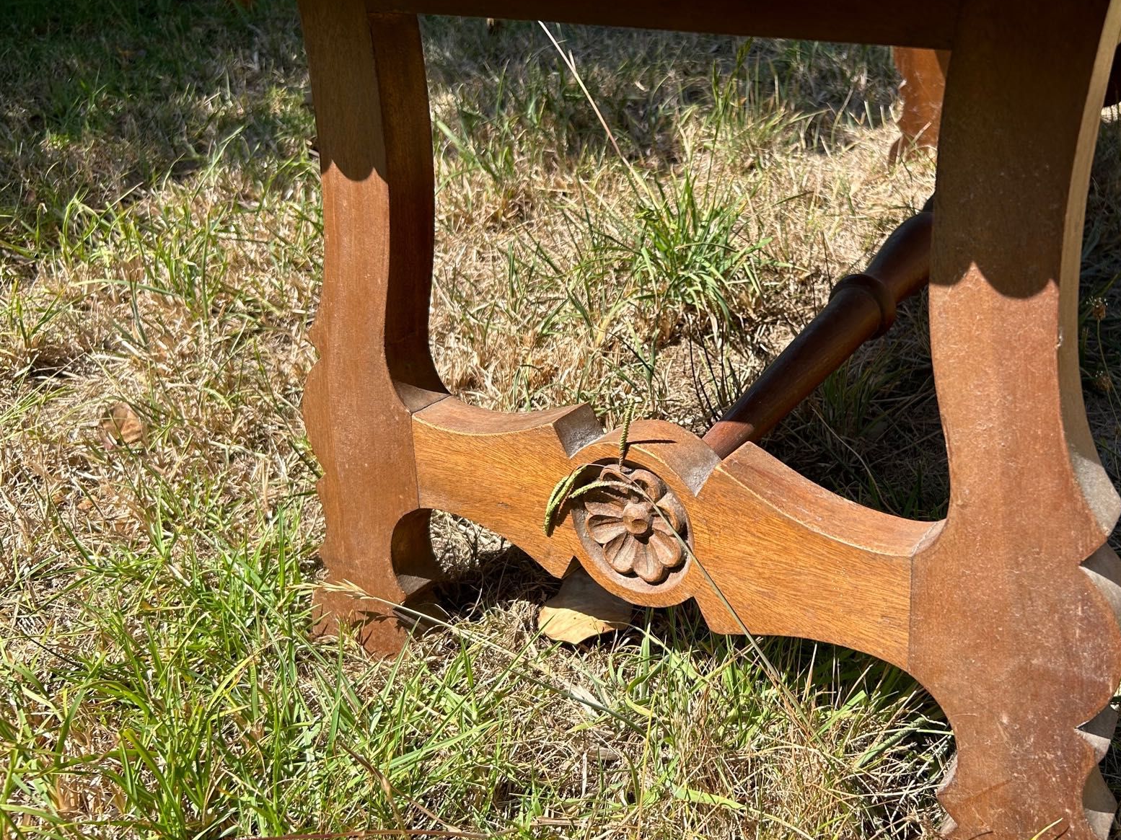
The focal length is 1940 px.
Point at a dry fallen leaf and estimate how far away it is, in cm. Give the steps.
Position in the image: (582, 611)
Edges: (539, 615), (630, 605)
Apparent size = sqrt((630 - 539)^2 + (615 - 605)^2) = 92 px
Actual size: about 5.6 cm
Depth = focal length * actual size / apparent size = 1940 * 5.6 / 92 = 118.1 cm
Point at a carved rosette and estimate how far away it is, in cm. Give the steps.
Position in the image: (632, 523)
Edges: (594, 472), (672, 576)
Apparent size = sqrt((672 - 594)^2 + (576 - 472)^2) = 130 px
Actual size: about 7.0 cm
Depth = focal length * actual size / apparent size = 1940 * 7.0 / 130 = 104.5 cm
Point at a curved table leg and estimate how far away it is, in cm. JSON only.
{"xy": [371, 297], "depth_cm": 109.2}
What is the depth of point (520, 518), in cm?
109.0
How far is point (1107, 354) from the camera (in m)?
1.38
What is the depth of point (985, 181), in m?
0.89
